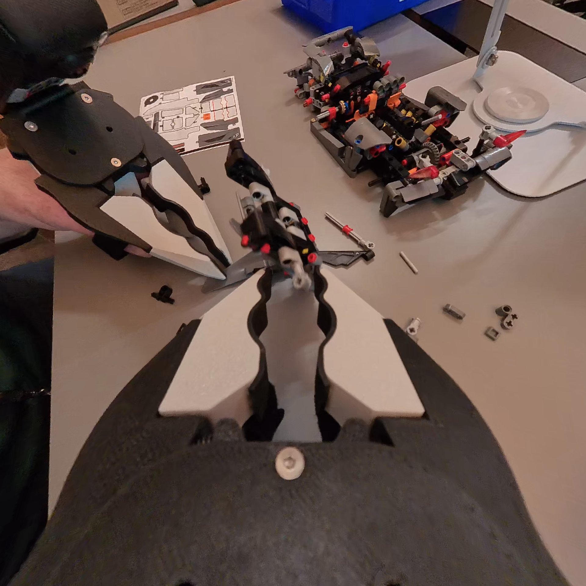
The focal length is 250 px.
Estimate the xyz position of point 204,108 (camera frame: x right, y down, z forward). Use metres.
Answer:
(-0.130, -0.269, 0.358)

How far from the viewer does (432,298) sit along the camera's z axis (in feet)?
0.69

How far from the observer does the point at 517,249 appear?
0.22m

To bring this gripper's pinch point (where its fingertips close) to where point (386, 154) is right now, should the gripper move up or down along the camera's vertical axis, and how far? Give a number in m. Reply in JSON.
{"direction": "up", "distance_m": 0.124}

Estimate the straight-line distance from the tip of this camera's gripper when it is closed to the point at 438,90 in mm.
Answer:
255

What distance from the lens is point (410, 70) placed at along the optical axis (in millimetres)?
343

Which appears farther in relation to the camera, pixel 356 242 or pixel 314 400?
pixel 356 242

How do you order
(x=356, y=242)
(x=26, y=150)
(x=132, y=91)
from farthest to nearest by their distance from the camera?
(x=132, y=91) > (x=356, y=242) > (x=26, y=150)

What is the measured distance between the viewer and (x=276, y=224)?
0.13 meters

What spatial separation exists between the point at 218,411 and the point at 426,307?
19.6cm

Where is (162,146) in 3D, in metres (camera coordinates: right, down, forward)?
(-0.106, -0.119, 0.199)

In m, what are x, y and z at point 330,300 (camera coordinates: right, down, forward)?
(0.016, 0.003, 0.104)

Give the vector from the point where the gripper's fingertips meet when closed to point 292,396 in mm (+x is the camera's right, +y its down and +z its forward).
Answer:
(-1, 95, 38)

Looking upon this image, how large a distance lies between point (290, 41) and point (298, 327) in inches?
19.32

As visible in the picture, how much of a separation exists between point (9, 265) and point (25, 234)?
100.0 centimetres

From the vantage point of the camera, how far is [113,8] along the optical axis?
0.45 metres

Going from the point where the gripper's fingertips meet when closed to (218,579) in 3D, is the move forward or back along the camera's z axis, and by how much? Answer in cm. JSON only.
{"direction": "back", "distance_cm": 11.6}

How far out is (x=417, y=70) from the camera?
34.1 centimetres

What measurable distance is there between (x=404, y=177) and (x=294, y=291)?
15.1 centimetres

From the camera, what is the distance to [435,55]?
0.35 meters

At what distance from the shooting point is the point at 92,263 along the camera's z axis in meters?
0.26

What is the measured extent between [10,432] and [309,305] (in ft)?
0.88

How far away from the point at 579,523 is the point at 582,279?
172 millimetres

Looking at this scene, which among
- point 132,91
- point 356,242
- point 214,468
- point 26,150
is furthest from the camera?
point 132,91

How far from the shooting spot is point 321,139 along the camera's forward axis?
297 millimetres

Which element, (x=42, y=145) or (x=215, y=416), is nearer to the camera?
(x=215, y=416)

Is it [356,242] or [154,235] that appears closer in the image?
[154,235]
